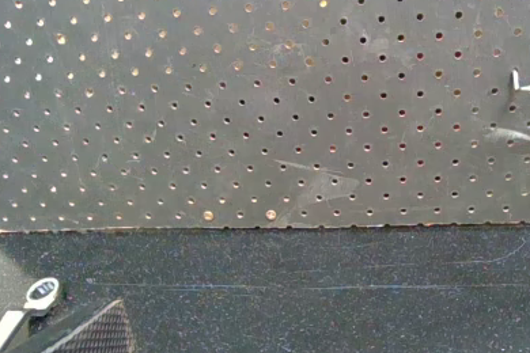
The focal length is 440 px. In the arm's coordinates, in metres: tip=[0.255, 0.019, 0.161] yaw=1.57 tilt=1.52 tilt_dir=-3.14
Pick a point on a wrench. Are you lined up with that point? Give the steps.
Wrench: at (10, 334)
Spot straight below the gripper: below the picture
Offset right in the picture: about -0.219 m
Offset up in the picture: about 0.106 m
Picture right, in the arm's axes = (cos(yaw), sin(yaw)) = (cos(1.57), sin(1.57)) = (0.001, 1.000)
Picture up, in the arm's axes = (-sin(yaw), cos(yaw)) = (-1.000, 0.001)
Move = offset right * picture right + offset up * picture up = -0.219 * (0.001, 1.000) + 0.106 * (-1.000, 0.001) = (-0.106, -0.219) m
New position = tip + move = (0.255, 0.019) + (-0.106, -0.219) = (0.149, -0.200) m
Length of the move = sqrt((-0.106)^2 + (-0.219)^2) = 0.243 m
Lined up (within 0.02 m)? 0.243 >= 0.02, so no
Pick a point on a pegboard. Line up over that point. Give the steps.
Pegboard: at (203, 72)
Spot straight below the gripper: below the picture
Offset right in the picture: about -0.111 m
Offset up in the picture: about 0.239 m
Picture right, in the arm's axes = (cos(yaw), sin(yaw)) = (cos(1.57), sin(1.57)) = (0.001, 1.000)
Picture up, in the arm's axes = (-sin(yaw), cos(yaw)) = (-1.000, 0.001)
Move = offset right * picture right + offset up * picture up = -0.111 * (0.001, 1.000) + 0.239 * (-1.000, 0.001) = (-0.239, -0.111) m
New position = tip + move = (0.255, 0.019) + (-0.239, -0.111) = (0.016, -0.092) m
Length of the move = sqrt((-0.239)^2 + (-0.111)^2) = 0.264 m
Lined up before moving (within 0.02 m)? 0.264 >= 0.02, so no
